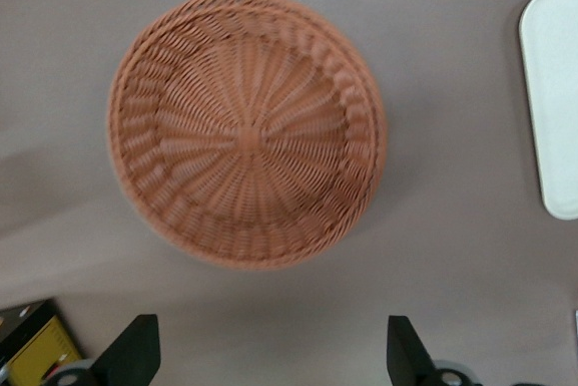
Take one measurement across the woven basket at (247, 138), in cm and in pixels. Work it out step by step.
Actual size ≈ 28.7 cm
Edges: (108, 131), (385, 131)
Size in the image = 385 - 108 = 277 px
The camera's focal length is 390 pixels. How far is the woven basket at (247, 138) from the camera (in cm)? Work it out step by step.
Depth = focal length * actual size / size in the image = 390 * 28.7 / 277 = 40.4 cm
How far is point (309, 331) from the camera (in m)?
0.554
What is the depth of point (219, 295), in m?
0.536
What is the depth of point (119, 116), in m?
0.402
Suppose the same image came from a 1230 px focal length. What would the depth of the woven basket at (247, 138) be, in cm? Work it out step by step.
Depth = focal length * actual size / size in the image = 1230 * 28.7 / 277 = 127.4 cm
